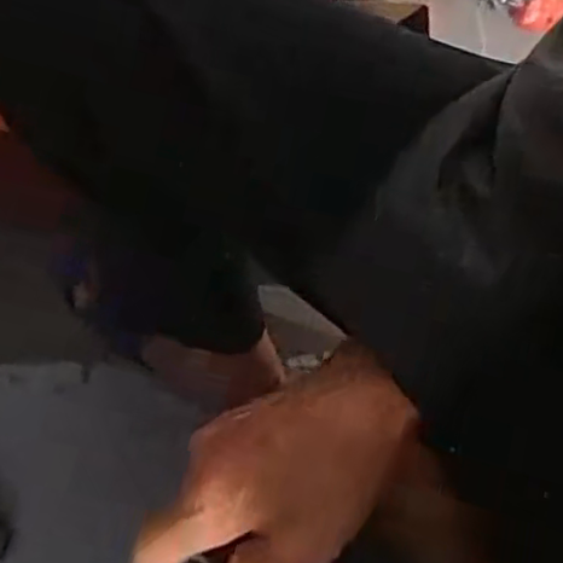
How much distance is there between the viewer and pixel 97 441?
0.806 metres

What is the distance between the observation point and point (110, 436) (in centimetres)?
81.2

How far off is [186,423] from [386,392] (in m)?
0.550

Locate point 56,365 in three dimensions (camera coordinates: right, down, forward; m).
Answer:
(-0.245, 0.089, 0.822)

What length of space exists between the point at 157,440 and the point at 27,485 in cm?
13.7

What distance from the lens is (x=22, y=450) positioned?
2.564 ft

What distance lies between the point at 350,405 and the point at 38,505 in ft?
1.819

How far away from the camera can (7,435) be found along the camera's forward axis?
78.3 centimetres

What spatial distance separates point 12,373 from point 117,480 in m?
0.158

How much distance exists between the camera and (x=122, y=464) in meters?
0.805

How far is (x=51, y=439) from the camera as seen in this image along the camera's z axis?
795 millimetres

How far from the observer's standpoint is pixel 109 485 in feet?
2.604

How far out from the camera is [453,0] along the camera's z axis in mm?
1008

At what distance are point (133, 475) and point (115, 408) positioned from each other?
7.2 cm

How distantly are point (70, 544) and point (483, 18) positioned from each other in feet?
2.536

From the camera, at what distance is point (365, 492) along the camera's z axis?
31.5cm

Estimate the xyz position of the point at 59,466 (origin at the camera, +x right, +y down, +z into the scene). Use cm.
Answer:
(-22.8, 18.8, 78.6)

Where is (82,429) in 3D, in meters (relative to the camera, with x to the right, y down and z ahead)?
(-0.211, 0.154, 0.807)
